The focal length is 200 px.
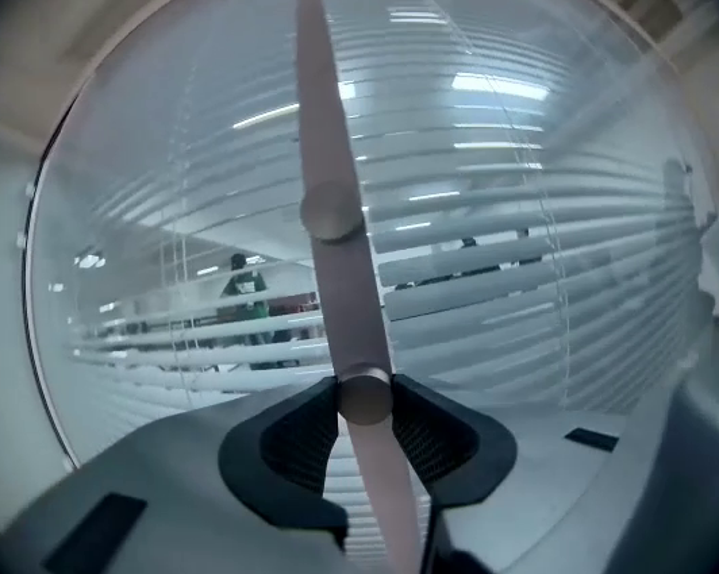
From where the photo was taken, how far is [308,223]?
11.0 cm

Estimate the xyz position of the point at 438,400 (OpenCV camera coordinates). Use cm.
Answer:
(3.3, 4.7, 7.6)

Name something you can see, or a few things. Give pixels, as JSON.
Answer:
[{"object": "blinds", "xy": [526, 246]}]

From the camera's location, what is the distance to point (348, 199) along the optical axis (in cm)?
11.0

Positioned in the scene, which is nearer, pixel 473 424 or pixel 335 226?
pixel 473 424

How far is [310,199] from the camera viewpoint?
0.358 ft

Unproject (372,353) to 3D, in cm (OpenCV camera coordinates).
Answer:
(0.7, 3.8, 11.5)

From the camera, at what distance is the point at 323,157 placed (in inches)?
4.52

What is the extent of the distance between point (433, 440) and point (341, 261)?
0.329 ft

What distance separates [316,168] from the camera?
115mm

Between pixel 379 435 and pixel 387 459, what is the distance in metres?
0.023

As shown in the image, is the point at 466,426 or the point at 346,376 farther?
the point at 346,376

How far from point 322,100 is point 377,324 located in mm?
162

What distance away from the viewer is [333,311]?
0.116 meters

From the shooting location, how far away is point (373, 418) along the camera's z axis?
0.102 m

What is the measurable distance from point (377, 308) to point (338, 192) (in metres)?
0.071

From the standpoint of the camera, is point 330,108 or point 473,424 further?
point 330,108

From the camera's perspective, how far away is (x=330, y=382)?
100 mm
